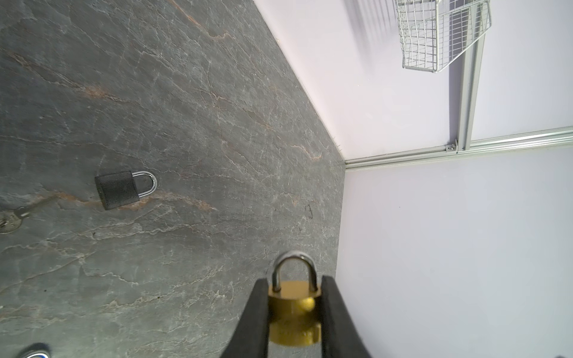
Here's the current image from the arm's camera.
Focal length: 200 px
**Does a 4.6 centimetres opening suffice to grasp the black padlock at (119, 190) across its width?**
yes

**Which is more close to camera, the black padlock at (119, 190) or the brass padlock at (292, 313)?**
brass padlock

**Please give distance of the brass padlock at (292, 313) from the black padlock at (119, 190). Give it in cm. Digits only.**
21.9

